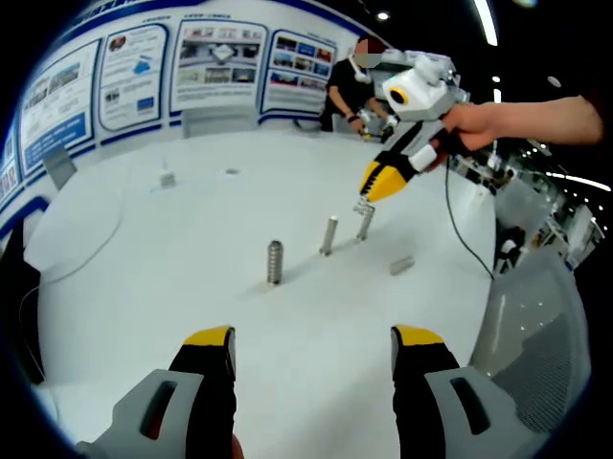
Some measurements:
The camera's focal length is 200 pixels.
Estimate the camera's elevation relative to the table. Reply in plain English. The lens's height over the table is 18.9 cm.
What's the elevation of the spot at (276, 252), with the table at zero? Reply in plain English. Relative to the table, the height of the spot at (276, 252) is 5.0 cm.
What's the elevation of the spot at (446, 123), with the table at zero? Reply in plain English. Measured up from the table, the spot at (446, 123) is at 21.4 cm.
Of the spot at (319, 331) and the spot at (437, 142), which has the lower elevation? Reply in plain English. Of the spot at (319, 331) and the spot at (437, 142), the spot at (319, 331) is lower.
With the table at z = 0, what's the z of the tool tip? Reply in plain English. The tool tip's height over the table is 7.5 cm.
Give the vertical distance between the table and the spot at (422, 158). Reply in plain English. The spot at (422, 158) is 16.1 cm above the table.
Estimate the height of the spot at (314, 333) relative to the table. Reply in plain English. Relative to the table, the height of the spot at (314, 333) is 0.0 cm.
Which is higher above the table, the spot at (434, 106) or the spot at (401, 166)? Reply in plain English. Of the spot at (434, 106) and the spot at (401, 166), the spot at (434, 106) is higher.
